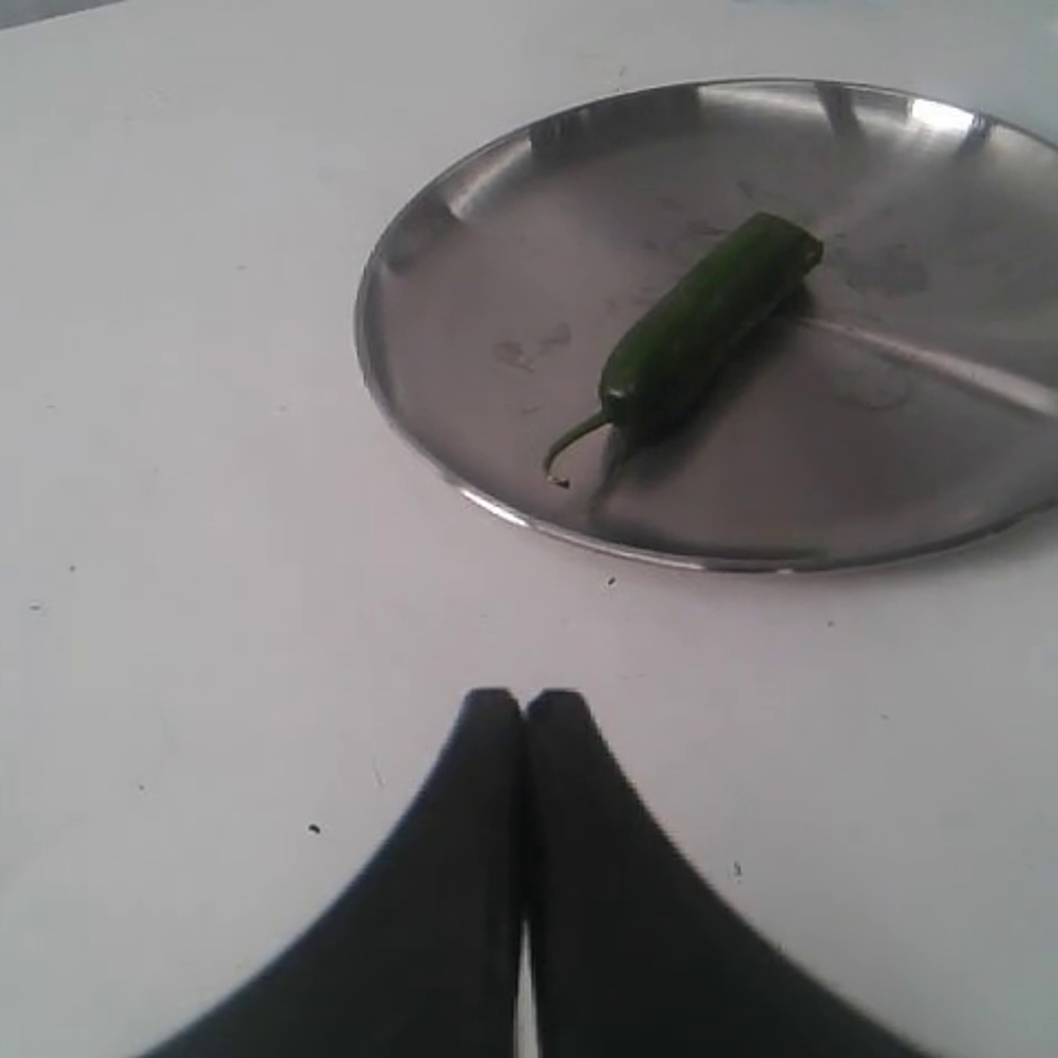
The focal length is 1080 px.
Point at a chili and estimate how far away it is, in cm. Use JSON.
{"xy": [695, 336], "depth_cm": 33.5}
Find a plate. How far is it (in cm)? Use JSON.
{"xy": [1054, 265], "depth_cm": 36.5}
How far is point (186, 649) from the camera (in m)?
0.296
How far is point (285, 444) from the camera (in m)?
0.357
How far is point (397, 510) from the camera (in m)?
0.328
